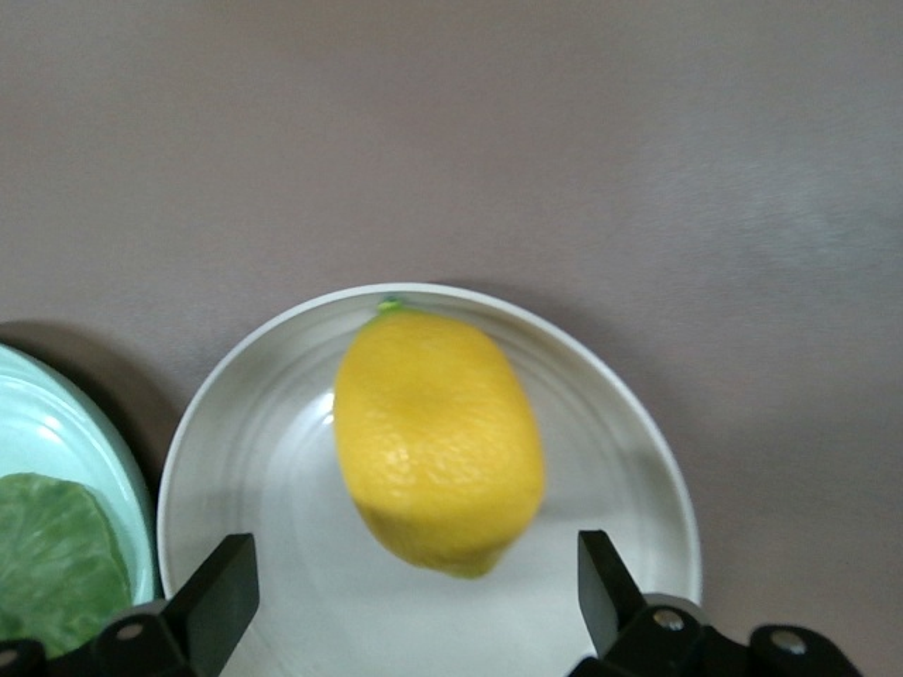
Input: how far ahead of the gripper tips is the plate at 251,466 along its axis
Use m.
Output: 0.071 m
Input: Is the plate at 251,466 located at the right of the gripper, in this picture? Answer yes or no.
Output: no
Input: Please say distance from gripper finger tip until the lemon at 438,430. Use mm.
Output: 35 mm
